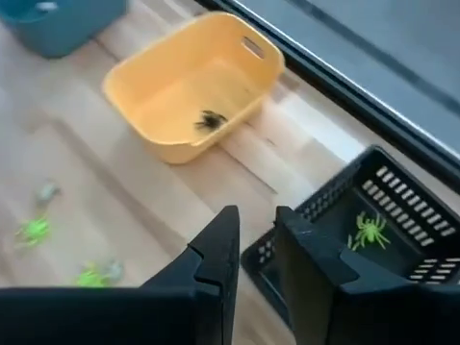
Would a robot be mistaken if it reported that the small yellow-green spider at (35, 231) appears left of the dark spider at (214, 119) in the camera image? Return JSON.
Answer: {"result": "no"}
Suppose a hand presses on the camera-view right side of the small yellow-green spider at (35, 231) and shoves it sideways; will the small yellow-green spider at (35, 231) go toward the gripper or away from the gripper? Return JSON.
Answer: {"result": "away from the gripper"}
